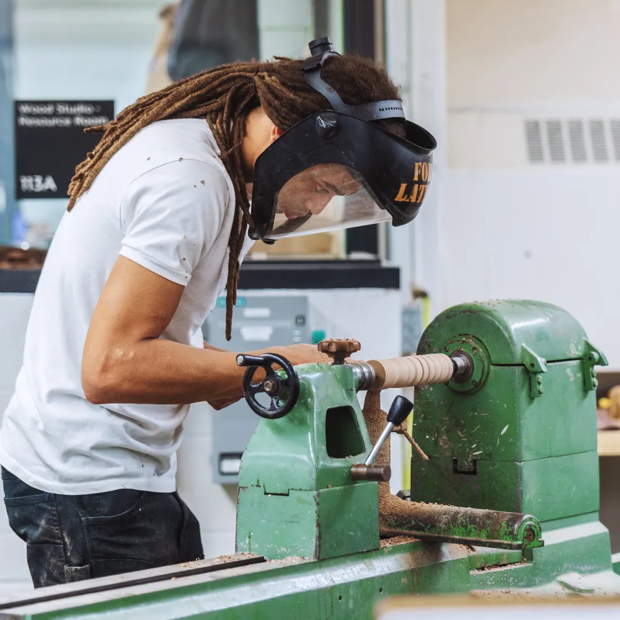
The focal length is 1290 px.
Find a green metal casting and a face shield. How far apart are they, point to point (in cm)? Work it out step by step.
Green metal casting: at (309, 475), depth: about 166.0 cm
Face shield: at (340, 170), depth: about 189.8 cm
Offset in the image plane: about 42.2 cm
Depth offset = 189.8 - 166.0 = 23.8 cm
Total distance = sqrt(offset in the image plane^2 + depth offset^2) = sqrt(42.2^2 + 23.8^2) = 48.4 cm
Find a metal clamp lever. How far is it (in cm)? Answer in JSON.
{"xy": [392, 421], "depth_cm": 173.8}
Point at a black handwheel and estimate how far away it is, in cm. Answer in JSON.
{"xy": [270, 384], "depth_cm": 167.8}
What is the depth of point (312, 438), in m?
1.680
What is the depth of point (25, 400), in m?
1.958
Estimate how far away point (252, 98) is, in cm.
197.5
